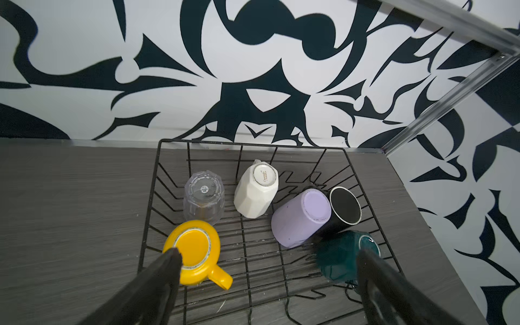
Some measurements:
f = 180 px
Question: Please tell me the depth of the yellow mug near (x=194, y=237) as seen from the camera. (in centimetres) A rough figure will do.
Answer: It's roughly 26 centimetres from the lens.

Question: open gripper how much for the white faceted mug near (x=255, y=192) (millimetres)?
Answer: Around 71 millimetres across.

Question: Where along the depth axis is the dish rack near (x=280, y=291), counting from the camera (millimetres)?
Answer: About 369 millimetres from the camera.

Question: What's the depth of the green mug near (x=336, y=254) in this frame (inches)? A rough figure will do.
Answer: Looks like 14 inches.

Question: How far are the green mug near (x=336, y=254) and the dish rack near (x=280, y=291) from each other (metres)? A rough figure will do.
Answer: Around 0.14 metres.

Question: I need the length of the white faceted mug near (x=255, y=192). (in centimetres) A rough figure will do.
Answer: It's about 12 centimetres long.

